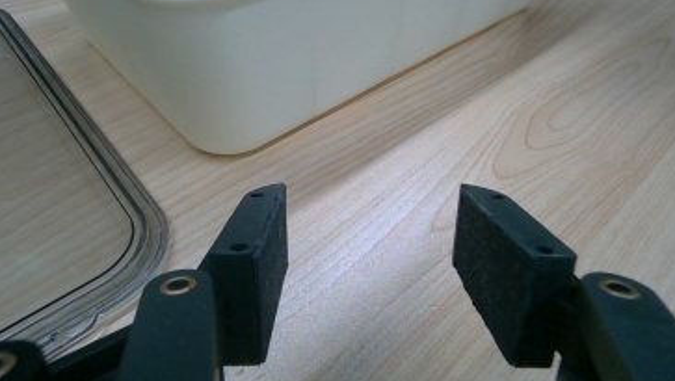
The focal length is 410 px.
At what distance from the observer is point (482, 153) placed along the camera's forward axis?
7.68 inches

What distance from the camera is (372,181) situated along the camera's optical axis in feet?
0.59

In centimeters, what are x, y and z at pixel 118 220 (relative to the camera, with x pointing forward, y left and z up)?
(16.2, 8.9, -1.2)

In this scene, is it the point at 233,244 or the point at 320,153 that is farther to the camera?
the point at 320,153

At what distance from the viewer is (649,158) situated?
0.19 meters

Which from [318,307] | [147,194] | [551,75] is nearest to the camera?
[318,307]

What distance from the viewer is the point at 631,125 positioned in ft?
0.69

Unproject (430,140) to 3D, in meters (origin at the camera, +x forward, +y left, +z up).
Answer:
(0.201, -0.046, 0.025)

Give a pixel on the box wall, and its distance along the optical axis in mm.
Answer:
(311, 54), 176 mm

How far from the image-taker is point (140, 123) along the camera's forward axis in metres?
0.21

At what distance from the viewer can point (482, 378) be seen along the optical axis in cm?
12.4

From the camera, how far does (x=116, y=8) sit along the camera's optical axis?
0.542ft

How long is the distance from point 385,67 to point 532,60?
0.342 ft

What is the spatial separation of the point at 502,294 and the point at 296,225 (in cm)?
9.7

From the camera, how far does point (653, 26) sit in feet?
0.95

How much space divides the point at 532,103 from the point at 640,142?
0.06 meters

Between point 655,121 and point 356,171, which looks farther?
point 655,121
